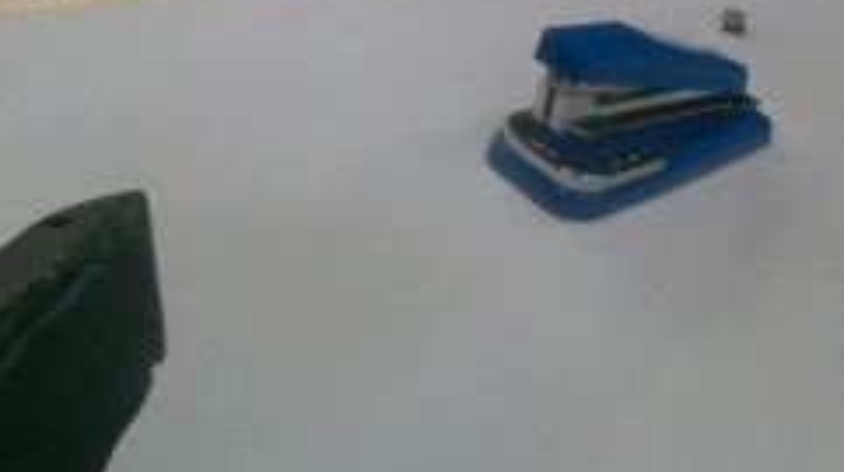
The estimated depth of the blue stapler at x=642, y=117 from the camera is 12 in.
Measured along its longest side, the blue stapler at x=642, y=117 is about 4 in.
The real-world width of the blue stapler at x=642, y=117 is close to 3 in.
